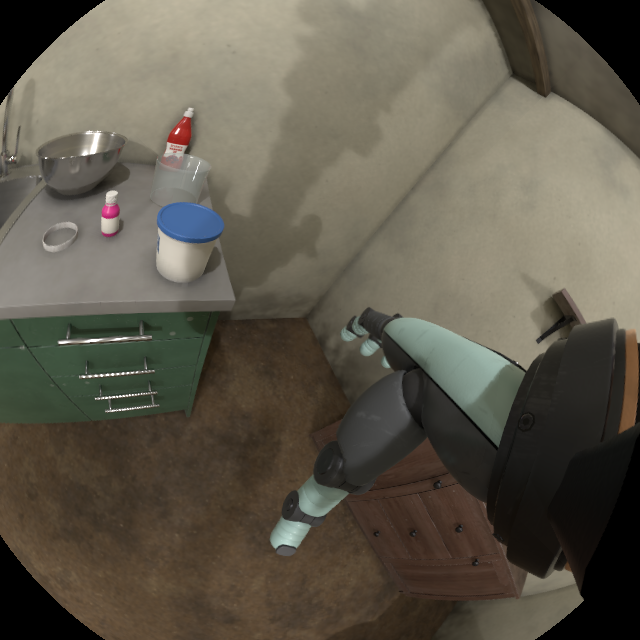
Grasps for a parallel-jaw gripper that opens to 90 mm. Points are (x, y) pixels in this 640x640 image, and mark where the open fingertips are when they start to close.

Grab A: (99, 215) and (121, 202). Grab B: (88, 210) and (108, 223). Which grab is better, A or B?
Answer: A

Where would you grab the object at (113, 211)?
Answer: [[99, 203], [121, 215]]

